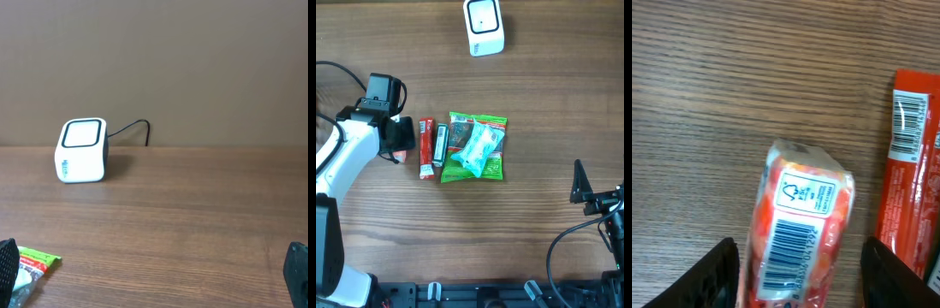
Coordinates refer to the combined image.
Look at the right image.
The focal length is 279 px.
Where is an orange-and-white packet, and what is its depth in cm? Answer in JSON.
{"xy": [801, 205], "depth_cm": 8.4}
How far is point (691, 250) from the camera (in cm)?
14.1
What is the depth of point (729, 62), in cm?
12.6
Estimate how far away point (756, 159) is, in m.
0.135
